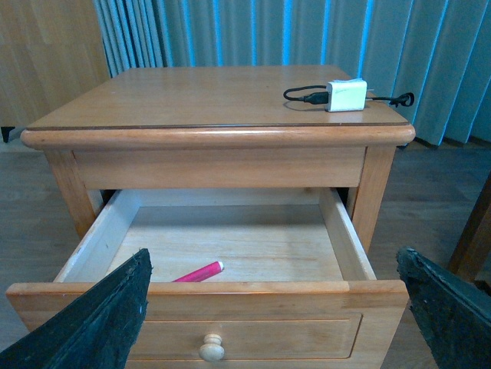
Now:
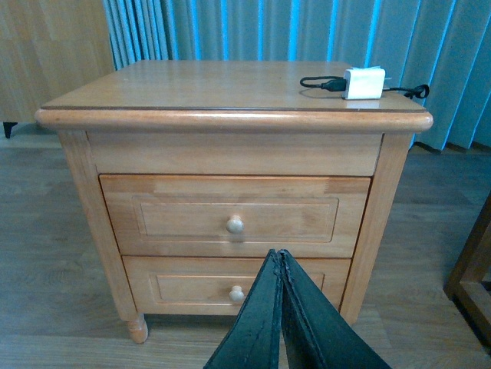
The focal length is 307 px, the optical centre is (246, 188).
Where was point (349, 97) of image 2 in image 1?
[332, 109]
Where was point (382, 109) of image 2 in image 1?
[364, 123]
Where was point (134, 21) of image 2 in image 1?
[127, 23]
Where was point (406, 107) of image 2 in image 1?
[388, 119]
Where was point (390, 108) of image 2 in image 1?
[372, 122]
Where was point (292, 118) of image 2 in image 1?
[274, 133]
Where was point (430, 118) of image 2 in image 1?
[412, 131]
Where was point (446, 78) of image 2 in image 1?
[442, 73]
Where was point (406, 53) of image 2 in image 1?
[402, 49]
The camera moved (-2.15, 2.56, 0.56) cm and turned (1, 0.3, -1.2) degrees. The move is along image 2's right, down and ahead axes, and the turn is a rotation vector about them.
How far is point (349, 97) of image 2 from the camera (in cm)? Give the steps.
Same point in image 1: (332, 109)
Lens distortion: small
Corrected for the turn = (332, 109) rotated by (-1, -0.3, 1.2) degrees = (331, 117)
Shift in y = 117 - 97 = 20 px
Pixels from centre = 117 - 188 = -71 px
Depth = (focal length × move down - pixels from centre × move ahead) / shift = (307 × 2.56 - (-71) × 0.56) / 20 = (785.92 - (-39.76)) / 20 = 825.68 / 20 = 41.3 cm
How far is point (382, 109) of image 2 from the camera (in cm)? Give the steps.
Same point in image 1: (364, 123)
Lens distortion: small
Corrected for the turn = (364, 123) rotated by (-1, -0.3, 1.2) degrees = (363, 131)
Shift in y = 131 - 109 = 22 px
Pixels from centre = 131 - 188 = -57 px
Depth = (focal length × move down - pixels from centre × move ahead) / shift = (307 × 2.56 - (-57) × 0.56) / 22 = (785.92 - (-31.92)) / 22 = 817.84 / 22 = 37.2 cm
